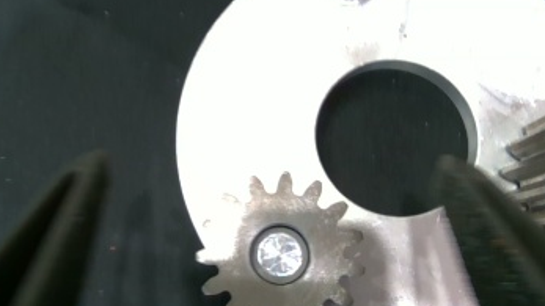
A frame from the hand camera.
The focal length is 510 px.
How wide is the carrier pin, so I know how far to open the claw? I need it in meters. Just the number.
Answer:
0.015
